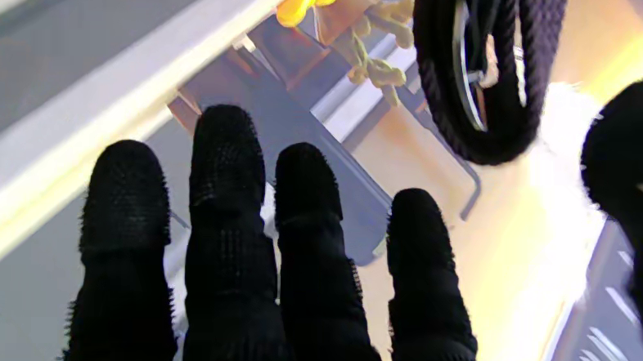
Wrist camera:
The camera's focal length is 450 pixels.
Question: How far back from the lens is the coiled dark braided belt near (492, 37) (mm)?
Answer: 129 millimeters or so.

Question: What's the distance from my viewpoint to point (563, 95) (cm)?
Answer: Around 67.4 centimeters.

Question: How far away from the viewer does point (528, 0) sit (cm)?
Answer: Its depth is about 12.6 centimeters.

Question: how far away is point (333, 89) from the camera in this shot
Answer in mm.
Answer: Close to 484 millimeters.

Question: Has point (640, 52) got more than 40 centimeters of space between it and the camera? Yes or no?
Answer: Yes.

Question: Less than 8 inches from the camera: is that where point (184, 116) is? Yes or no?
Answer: No.

